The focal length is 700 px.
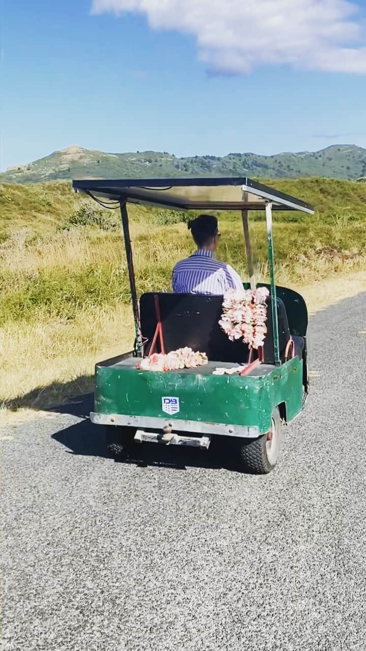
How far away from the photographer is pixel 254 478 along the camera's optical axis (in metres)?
4.57

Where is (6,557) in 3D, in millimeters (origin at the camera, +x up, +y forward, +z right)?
(-1167, 3525, -887)

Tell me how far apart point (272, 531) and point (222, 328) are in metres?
1.54

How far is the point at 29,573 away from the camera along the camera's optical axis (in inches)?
132

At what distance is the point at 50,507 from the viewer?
4.13 metres

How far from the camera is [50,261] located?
1390cm

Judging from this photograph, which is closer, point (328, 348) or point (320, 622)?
point (320, 622)

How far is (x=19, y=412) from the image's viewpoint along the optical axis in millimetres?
6344

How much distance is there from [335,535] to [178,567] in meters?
0.88

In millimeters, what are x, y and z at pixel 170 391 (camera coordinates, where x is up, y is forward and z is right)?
(-419, 4457, -83)

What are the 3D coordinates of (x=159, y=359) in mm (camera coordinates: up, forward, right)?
(-235, 4801, -162)

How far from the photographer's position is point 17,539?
3729mm

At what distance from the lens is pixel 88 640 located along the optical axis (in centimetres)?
279

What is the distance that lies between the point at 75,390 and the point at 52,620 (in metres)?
4.25

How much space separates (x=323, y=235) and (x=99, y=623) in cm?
2283

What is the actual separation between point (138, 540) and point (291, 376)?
187cm

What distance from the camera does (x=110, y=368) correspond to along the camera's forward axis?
4652 millimetres

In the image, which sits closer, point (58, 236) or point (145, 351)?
point (145, 351)

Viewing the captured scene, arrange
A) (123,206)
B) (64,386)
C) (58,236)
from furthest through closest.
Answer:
(58,236) > (64,386) > (123,206)

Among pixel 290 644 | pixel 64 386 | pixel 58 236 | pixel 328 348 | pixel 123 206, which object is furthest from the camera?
pixel 58 236

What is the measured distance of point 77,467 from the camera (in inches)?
190

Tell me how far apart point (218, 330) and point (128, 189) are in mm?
1193

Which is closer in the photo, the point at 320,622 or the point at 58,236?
the point at 320,622
